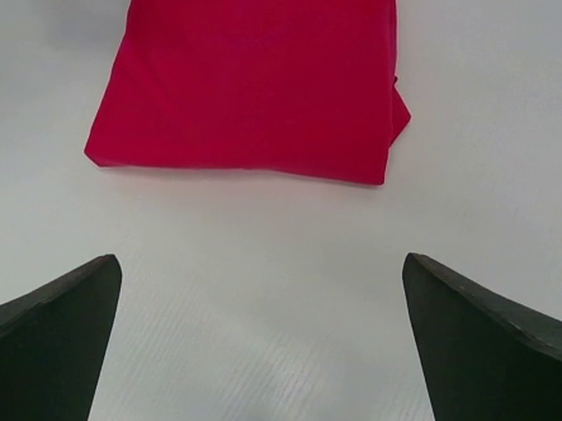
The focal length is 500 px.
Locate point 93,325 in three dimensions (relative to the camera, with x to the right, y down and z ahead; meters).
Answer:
(-0.049, 0.030, 0.126)

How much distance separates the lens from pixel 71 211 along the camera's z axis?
395 millimetres

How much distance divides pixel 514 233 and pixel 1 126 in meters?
0.437

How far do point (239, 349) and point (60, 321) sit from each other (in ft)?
0.811

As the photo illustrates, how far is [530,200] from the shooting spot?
1.216ft

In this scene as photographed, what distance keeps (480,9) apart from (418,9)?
0.178ft

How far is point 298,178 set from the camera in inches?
15.41

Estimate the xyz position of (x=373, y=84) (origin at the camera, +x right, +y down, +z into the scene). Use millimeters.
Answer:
(70, -96, 378)

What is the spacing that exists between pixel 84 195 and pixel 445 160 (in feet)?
0.954

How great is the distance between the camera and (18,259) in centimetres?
38.2

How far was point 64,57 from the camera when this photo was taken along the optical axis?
46.2 centimetres

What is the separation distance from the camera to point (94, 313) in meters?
0.128

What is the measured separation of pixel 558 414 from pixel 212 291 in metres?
0.301

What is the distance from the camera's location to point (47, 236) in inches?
15.26

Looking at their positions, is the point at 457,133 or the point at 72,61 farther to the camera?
the point at 72,61

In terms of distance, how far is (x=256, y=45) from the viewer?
40.5cm

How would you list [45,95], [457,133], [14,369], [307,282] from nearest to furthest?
1. [14,369]
2. [307,282]
3. [457,133]
4. [45,95]

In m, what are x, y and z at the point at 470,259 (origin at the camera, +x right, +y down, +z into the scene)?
(0.134, 0.035, 0.357)

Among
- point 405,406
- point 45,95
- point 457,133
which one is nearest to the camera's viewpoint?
point 405,406

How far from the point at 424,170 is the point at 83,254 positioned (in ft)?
0.894

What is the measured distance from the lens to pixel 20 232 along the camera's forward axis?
0.391 m

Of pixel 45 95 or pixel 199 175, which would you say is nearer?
pixel 199 175

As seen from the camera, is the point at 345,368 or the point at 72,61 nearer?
the point at 345,368
